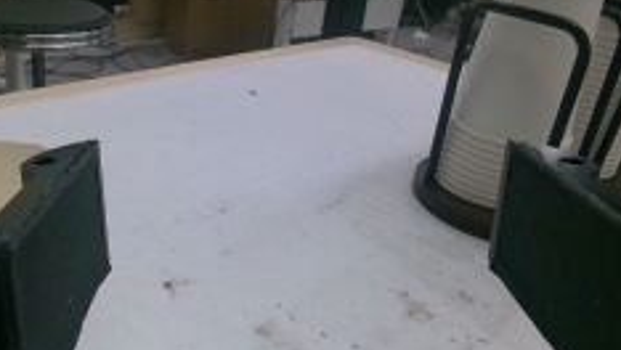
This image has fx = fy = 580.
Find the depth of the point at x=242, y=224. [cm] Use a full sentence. By my estimate, the point at x=242, y=224 is 32.4 cm from the camera.
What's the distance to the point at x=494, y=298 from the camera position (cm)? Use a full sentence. In camera coordinates, the point at x=494, y=298 has a depth of 29.9 cm.
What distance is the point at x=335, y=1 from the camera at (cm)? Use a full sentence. From the lens, the point at x=335, y=1 is about 154.4 cm away.
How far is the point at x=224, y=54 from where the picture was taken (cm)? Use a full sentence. The distance between the camera and the point at x=224, y=54 comes out to 284.0 cm.
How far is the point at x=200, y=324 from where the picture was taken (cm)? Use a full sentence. Seen from the camera, the point at x=200, y=324 lies at a depth of 24.6 cm.
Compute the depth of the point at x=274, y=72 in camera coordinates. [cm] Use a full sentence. From the viewpoint of this photo, the point at x=274, y=72 is 58.8 cm away.
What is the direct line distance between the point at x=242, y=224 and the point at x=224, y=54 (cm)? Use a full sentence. The 3D distance between the point at x=242, y=224 and the point at x=224, y=54 comes to 262.4 cm.
